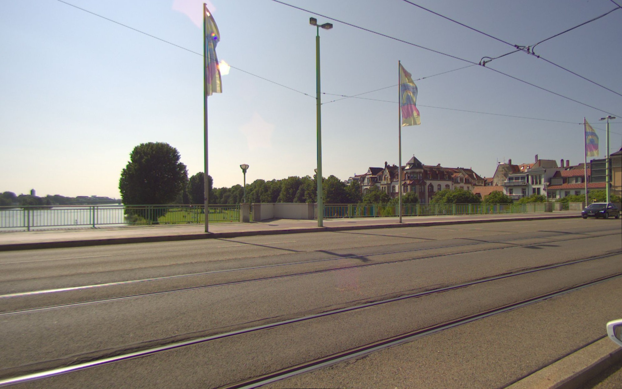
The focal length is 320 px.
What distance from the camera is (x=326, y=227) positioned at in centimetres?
1687

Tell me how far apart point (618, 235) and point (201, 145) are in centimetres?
1682

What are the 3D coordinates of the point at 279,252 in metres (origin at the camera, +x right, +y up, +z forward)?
(-0.87, -1.37, 8.22)

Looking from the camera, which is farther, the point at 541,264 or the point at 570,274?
the point at 541,264

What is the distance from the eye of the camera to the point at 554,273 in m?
6.02

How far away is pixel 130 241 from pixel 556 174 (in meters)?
88.9

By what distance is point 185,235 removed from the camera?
13.3 meters

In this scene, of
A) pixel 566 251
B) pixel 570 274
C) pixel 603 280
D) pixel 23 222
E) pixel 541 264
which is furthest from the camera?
pixel 23 222

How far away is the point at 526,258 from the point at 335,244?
5244 mm

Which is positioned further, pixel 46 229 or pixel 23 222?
pixel 23 222

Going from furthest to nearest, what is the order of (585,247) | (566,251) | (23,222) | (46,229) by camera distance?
(23,222)
(46,229)
(585,247)
(566,251)

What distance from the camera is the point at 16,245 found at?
10.7 metres

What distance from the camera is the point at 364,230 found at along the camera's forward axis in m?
15.5

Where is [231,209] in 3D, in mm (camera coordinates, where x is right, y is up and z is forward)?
(-4999, -742, 19569)

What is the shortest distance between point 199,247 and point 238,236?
374 cm

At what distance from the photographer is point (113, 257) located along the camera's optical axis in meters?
8.41

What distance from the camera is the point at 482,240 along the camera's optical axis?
10.7 m

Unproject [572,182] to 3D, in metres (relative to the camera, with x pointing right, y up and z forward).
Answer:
(57.31, 3.13, 70.48)

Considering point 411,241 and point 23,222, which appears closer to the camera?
point 411,241

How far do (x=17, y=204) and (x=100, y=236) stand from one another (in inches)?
250

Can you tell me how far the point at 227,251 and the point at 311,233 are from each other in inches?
217

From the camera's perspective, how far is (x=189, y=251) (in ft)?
30.1

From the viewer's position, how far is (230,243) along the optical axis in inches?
431
